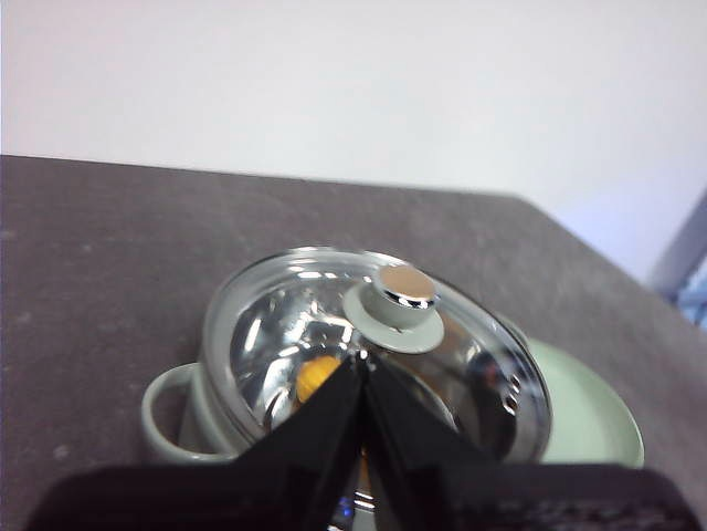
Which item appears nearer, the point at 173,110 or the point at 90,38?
the point at 90,38

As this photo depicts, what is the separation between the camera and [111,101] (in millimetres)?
683

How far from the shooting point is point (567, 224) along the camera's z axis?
4.296ft

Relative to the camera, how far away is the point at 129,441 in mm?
383

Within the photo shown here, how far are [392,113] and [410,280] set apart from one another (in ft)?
2.125

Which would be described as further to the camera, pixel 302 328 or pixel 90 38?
pixel 90 38

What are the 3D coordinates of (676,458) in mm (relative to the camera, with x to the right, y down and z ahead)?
(339, 207, 542)

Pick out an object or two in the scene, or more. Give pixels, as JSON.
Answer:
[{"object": "lid", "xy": [367, 344]}, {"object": "corn", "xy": [318, 377]}]

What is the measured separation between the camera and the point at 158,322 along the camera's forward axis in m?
0.492

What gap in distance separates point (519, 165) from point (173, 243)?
2.574 ft

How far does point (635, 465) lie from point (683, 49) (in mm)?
988

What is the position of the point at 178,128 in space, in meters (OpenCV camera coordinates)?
(-0.271, -0.203, 0.745)

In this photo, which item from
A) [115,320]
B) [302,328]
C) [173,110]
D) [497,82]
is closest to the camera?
[302,328]

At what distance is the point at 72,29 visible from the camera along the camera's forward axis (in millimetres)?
613

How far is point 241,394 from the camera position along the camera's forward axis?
28.7cm

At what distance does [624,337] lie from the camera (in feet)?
2.386

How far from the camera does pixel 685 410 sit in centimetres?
62.0

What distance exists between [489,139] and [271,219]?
21.02 inches
